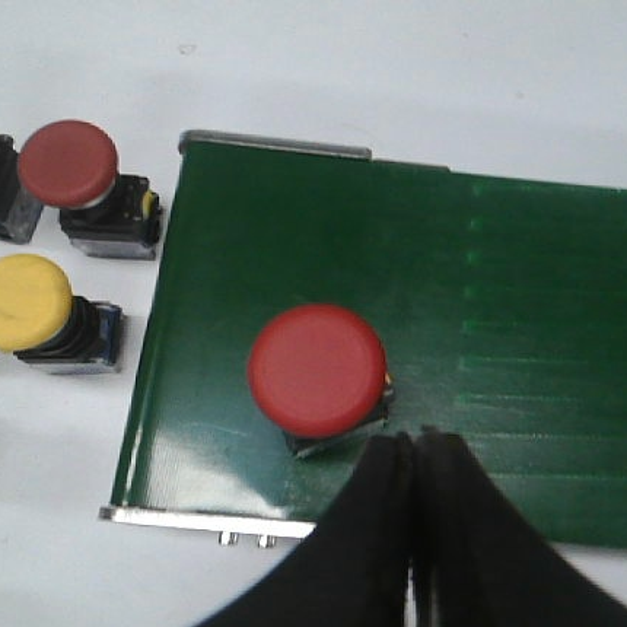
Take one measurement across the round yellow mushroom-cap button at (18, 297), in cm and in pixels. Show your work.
Actual size ≈ 3.7 cm
Edges: (18, 254), (18, 350)
Size in the image = 350 − 254 = 96 px
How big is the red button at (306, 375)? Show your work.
Actual size ≈ 4.1 cm
Edges: (257, 400), (379, 340)
Size in the image = √((379 − 257)² + (400 − 340)²) = 136 px
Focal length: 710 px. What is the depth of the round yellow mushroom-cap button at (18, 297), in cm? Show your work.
Depth = focal length × actual size / size in the image = 710 × 3.7 / 96 = 27.4 cm
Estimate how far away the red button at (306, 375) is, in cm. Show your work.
Depth = focal length × actual size / size in the image = 710 × 4.1 / 136 = 21.4 cm
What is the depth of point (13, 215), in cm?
33.3
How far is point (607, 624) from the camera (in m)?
0.066
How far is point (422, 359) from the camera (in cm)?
27.6
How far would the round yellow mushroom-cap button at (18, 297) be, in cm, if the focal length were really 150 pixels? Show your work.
Depth = focal length × actual size / size in the image = 150 × 3.7 / 96 = 5.8 cm
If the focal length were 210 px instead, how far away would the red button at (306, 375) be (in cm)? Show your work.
Depth = focal length × actual size / size in the image = 210 × 4.1 / 136 = 6.3 cm
